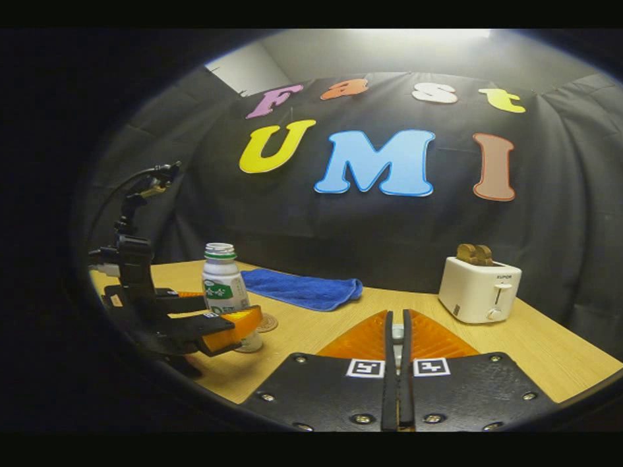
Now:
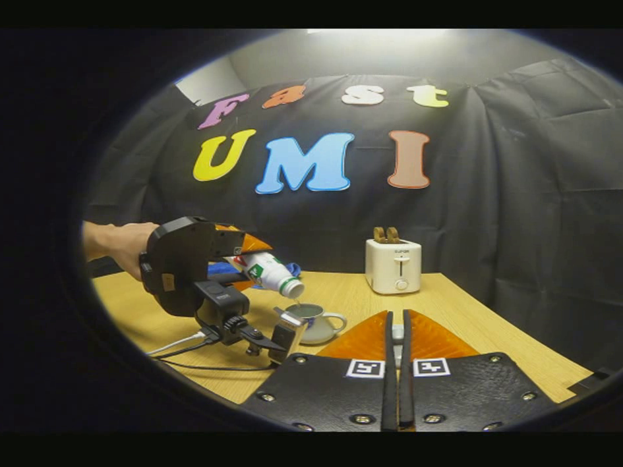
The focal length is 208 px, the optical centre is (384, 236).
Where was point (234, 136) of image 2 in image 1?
[289, 126]
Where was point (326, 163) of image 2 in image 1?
[404, 162]
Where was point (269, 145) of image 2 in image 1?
[333, 137]
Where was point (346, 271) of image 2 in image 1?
[415, 289]
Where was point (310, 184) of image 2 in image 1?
[384, 186]
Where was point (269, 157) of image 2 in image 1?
[333, 152]
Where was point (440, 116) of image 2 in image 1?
[519, 123]
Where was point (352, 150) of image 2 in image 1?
[433, 151]
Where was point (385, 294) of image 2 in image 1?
[472, 323]
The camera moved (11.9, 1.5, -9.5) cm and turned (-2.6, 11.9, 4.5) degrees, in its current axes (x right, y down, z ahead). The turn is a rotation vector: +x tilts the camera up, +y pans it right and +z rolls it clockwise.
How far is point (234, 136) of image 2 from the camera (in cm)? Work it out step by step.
Same point in image 1: (289, 126)
Lens distortion: too large to triangulate
Estimated depth ≈ 63.8 cm
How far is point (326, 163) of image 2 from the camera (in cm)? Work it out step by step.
Same point in image 1: (404, 162)
Lens distortion: too large to triangulate
Estimated depth ≈ 68.3 cm
